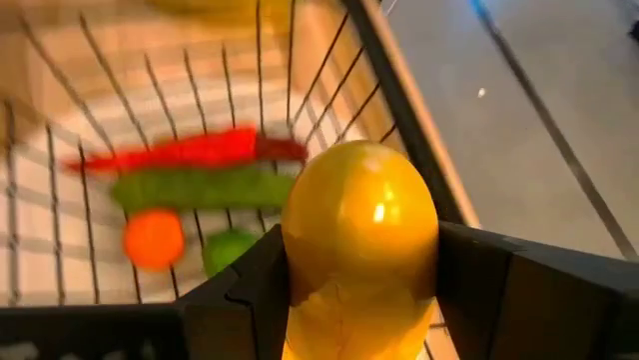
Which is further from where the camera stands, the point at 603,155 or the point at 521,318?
the point at 603,155

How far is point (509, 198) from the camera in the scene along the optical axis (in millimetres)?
1420

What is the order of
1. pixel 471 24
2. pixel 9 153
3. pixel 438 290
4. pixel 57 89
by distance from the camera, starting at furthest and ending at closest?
pixel 471 24
pixel 57 89
pixel 9 153
pixel 438 290

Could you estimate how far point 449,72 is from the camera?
5.439 feet

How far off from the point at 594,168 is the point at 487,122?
1.949 feet

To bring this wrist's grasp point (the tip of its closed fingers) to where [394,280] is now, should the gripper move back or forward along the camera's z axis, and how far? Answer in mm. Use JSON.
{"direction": "back", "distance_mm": 28}

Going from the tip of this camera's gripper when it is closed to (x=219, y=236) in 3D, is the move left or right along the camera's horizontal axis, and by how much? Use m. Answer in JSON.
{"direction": "left", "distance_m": 0.086}

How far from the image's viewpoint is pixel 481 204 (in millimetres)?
1377

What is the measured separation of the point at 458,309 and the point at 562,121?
6.677 feet

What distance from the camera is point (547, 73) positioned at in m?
1.820

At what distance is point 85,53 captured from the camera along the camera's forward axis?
311mm

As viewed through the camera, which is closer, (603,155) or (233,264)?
(233,264)

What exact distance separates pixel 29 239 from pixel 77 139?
0.287 ft

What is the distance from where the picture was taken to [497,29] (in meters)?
1.888

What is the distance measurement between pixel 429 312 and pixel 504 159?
1628 millimetres

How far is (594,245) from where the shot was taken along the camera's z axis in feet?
4.648

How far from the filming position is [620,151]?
1.684 m

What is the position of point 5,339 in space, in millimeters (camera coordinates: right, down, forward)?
(-35, 17, 35)

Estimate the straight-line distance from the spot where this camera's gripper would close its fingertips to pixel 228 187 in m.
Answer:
0.161

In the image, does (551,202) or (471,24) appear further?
(471,24)

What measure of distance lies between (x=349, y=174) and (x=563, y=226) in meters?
1.715

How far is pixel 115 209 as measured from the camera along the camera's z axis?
0.261 m

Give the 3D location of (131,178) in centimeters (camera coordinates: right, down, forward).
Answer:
(-14.3, -0.2, 23.7)

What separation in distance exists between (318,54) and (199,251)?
245mm

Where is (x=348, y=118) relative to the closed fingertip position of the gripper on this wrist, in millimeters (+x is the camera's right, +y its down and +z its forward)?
(14, -83, 229)

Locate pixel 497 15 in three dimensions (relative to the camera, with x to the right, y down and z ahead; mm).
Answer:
(1039, -999, 1940)

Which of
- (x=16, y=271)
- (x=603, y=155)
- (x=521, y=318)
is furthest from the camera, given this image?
(x=603, y=155)
